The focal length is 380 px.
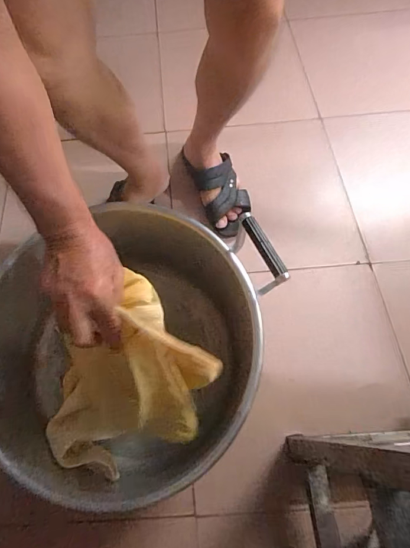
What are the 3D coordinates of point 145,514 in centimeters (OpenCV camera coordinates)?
(-10.3, 38.8, 68.9)

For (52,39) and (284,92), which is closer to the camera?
(52,39)

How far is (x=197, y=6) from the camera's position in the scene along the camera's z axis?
1.232m

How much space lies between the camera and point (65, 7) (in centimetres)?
38.4

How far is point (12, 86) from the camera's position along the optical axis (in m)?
0.304

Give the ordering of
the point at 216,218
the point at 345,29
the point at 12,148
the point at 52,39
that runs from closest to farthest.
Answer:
the point at 12,148 < the point at 52,39 < the point at 216,218 < the point at 345,29

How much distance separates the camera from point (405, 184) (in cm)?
104.3

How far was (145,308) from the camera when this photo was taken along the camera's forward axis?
23.88 inches

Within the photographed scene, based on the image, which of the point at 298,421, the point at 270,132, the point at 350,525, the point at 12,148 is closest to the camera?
the point at 12,148

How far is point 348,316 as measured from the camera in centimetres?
81.2

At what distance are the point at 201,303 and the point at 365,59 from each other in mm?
1046

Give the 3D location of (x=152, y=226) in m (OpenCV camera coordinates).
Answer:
(-0.110, -0.101, 0.778)

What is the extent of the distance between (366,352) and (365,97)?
33.63 inches

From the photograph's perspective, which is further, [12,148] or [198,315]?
[198,315]

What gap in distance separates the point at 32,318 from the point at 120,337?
36.5cm

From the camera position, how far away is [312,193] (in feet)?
2.986

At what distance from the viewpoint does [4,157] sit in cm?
33.5

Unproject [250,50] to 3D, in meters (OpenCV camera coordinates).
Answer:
(0.061, -0.302, 0.485)

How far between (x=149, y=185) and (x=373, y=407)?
0.587 m

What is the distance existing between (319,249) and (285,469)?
1.373ft

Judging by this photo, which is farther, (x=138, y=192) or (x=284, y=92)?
(x=284, y=92)

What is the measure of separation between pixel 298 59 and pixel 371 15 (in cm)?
44.3

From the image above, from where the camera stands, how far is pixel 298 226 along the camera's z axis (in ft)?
2.882
